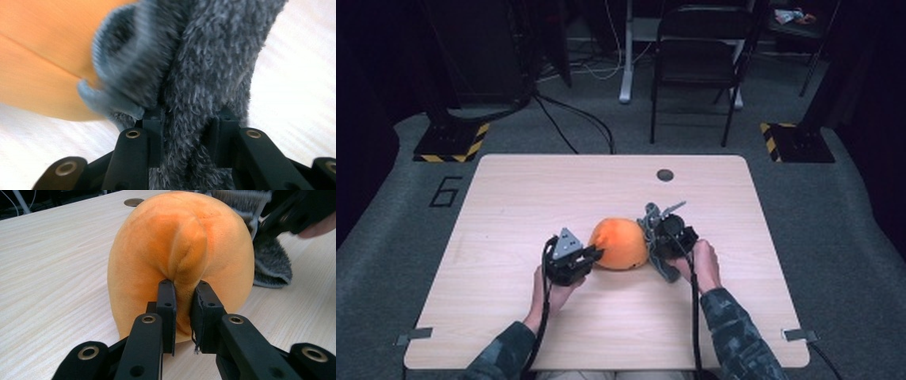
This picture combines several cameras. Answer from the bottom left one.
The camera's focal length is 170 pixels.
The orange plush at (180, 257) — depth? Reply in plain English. Looking through the camera, the orange plush at (180, 257) is about 3.5 inches away.
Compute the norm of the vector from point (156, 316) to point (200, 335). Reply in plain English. The estimated distance from point (200, 335) to point (156, 316) is 0.9 inches.
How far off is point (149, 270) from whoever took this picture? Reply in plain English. Point (149, 270) is at a depth of 3.9 inches.
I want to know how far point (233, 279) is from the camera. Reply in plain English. Seen from the camera, point (233, 279) lies at a depth of 4.6 inches.
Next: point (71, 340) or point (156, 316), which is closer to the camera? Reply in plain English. In the comparison between point (71, 340) and point (156, 316), the closer to the camera is point (156, 316).
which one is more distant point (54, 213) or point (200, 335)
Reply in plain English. Measured from the camera, the farther of point (54, 213) and point (200, 335) is point (54, 213).
